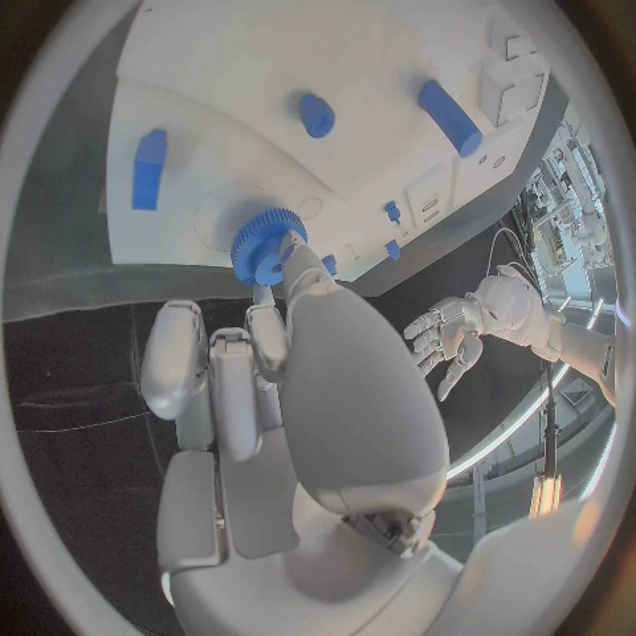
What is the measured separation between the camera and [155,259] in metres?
0.112

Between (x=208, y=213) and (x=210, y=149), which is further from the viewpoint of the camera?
(x=208, y=213)

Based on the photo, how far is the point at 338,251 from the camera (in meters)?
0.239

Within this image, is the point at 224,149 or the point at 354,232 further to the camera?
the point at 354,232

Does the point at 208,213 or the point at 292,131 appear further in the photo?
the point at 208,213

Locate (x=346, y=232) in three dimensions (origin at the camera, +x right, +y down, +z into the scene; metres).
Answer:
(0.042, -0.083, 0.204)

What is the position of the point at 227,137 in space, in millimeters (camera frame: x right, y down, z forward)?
(-44, -76, 69)

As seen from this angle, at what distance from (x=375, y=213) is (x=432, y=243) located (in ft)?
0.969

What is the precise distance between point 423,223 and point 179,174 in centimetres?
29.8

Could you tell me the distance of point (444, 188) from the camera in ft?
0.539

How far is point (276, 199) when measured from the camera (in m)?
0.122

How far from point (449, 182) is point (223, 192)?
0.807 ft

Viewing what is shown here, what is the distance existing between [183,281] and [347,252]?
0.714 feet

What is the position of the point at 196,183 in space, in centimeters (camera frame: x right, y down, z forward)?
(-6.9, -6.5, 8.2)

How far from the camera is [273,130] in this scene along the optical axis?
70mm

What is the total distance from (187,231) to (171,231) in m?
0.012

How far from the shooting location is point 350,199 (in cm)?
13.9

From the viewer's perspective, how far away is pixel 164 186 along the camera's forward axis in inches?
2.81

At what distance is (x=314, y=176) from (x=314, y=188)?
1.1 cm

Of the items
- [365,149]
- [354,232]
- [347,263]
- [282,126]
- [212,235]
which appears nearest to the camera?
[282,126]

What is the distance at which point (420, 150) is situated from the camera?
0.366 ft

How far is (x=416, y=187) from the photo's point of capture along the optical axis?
15.2cm

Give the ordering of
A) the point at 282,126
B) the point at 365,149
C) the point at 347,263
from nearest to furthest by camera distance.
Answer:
the point at 282,126
the point at 365,149
the point at 347,263
